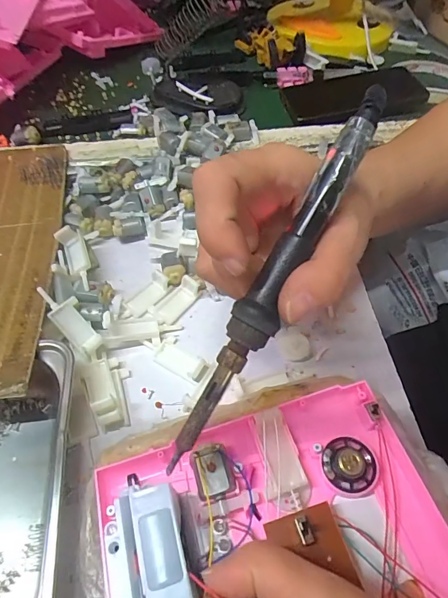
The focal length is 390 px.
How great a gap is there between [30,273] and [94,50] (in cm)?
39.5

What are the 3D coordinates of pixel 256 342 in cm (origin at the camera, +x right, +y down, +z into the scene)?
(1.4, 1.9, 17.3)

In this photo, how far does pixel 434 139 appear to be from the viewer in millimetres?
297

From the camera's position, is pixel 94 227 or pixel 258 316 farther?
pixel 94 227

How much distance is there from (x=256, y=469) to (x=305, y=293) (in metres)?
0.114

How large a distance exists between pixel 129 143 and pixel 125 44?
0.817 ft

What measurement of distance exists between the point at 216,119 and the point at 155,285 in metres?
0.243

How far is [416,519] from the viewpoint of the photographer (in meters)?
0.202

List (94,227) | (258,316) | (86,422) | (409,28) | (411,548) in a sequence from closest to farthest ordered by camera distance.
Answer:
(258,316)
(411,548)
(86,422)
(94,227)
(409,28)

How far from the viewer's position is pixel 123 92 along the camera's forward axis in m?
0.522

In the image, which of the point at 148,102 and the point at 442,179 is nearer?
the point at 442,179

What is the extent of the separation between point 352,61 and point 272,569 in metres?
0.614

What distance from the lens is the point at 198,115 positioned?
46.1 cm

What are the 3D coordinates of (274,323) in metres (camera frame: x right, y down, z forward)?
(0.022, 0.011, 0.173)

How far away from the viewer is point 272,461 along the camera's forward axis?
0.213 meters

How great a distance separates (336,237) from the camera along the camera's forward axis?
0.180m

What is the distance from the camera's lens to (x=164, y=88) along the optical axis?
486 millimetres

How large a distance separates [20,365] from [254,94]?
455 mm

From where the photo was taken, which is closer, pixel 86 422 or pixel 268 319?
pixel 268 319

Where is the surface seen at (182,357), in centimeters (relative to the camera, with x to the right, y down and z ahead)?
(-3.1, 4.4, 29.5)

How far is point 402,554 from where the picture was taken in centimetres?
19.5

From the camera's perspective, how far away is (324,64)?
1.763 ft

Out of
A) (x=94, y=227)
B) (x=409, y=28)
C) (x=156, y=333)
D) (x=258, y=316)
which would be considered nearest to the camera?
(x=258, y=316)
